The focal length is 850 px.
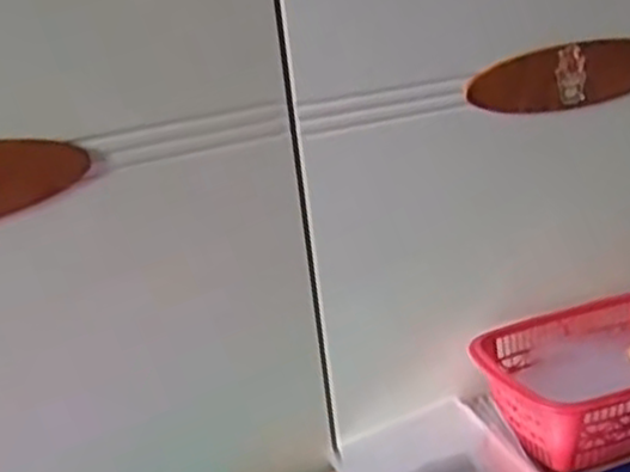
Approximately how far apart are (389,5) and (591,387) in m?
0.51

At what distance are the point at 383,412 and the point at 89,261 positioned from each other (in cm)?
27.2

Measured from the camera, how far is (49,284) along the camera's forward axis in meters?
0.73

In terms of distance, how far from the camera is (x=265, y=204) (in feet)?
2.49

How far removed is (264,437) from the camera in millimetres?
712

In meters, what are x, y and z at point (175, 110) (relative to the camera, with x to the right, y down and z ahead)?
(-0.120, -0.109, 0.814)

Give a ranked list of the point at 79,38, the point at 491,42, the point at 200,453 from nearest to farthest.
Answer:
the point at 200,453 → the point at 79,38 → the point at 491,42

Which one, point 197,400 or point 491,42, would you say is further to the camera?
point 491,42

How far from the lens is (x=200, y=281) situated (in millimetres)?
756

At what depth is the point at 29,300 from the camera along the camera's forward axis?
0.73 m

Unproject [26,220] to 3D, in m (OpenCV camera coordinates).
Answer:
(-0.223, -0.009, 0.731)

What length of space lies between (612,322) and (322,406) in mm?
274

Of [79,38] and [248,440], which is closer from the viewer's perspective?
[248,440]

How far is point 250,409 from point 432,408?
0.503ft

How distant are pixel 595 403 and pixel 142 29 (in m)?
0.50

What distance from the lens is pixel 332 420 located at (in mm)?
697

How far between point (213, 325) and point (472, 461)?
25.0 centimetres

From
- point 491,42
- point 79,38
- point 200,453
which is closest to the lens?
point 200,453

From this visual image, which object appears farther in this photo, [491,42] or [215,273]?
[491,42]

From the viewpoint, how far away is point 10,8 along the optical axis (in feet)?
2.56

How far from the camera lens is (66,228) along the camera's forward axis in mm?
740

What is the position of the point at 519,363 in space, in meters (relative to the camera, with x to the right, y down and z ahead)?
(0.175, 0.109, 0.709)

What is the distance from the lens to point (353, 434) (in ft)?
2.30
